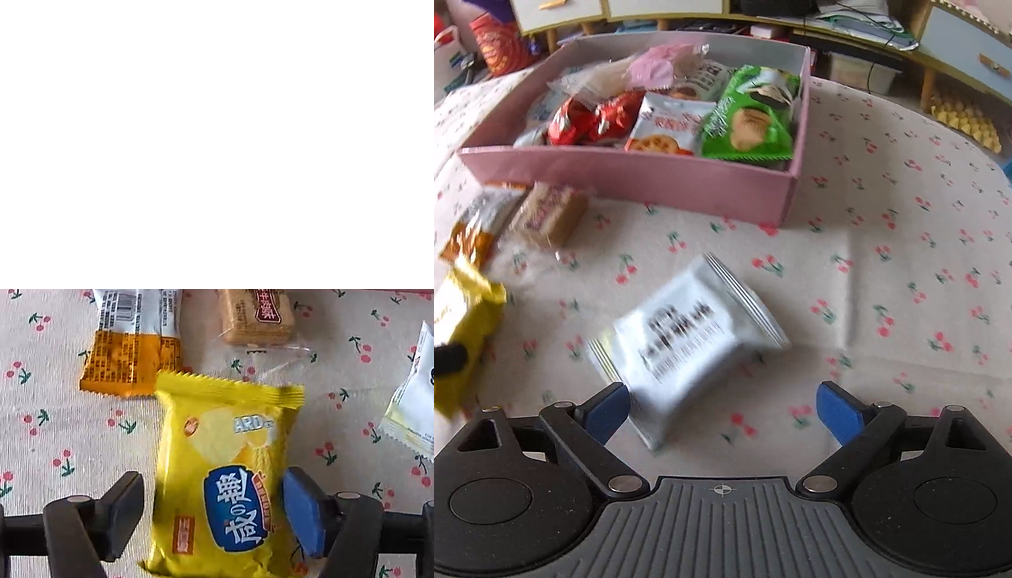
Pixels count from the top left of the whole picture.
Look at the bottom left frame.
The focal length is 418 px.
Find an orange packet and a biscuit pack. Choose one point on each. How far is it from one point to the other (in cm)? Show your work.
Orange packet: at (134, 335), depth: about 19.9 cm
Biscuit pack: at (256, 309), depth: about 20.9 cm
Offset across the image: about 6.2 cm
Depth offset = 20.9 - 19.9 = 1.0 cm
Total distance = sqrt(offset across the image^2 + depth offset^2) = sqrt(6.2^2 + 1.0^2) = 6.3 cm
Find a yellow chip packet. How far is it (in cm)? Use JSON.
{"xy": [224, 483], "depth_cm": 15.3}
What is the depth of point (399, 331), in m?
0.246
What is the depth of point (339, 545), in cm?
7.7
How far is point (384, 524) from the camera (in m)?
0.091
